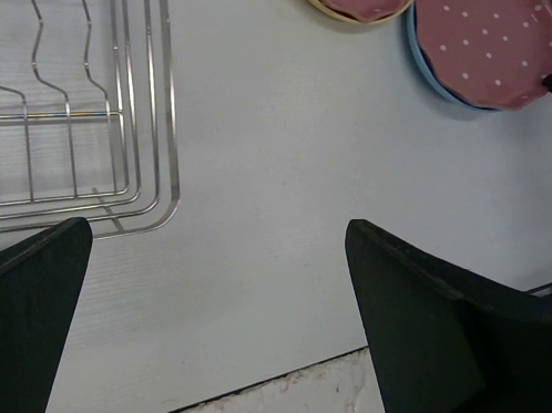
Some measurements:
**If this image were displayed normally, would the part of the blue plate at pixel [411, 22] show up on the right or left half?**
right

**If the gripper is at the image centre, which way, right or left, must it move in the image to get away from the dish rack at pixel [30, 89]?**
right

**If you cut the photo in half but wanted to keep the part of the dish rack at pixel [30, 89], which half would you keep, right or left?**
left

